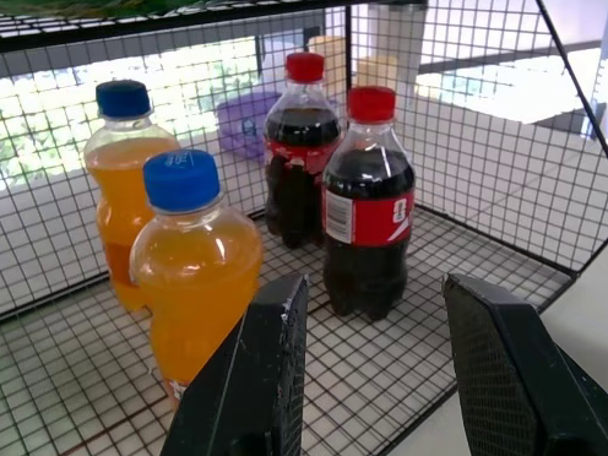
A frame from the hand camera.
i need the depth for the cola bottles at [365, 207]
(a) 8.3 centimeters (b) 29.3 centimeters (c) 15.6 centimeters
(b)
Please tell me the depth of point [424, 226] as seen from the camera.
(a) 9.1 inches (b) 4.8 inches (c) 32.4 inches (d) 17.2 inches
(d)
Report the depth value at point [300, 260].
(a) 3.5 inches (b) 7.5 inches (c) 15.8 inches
(c)
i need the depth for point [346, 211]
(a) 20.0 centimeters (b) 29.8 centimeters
(b)
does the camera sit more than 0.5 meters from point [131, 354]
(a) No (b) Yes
(a)
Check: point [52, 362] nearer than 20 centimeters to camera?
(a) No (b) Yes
(a)
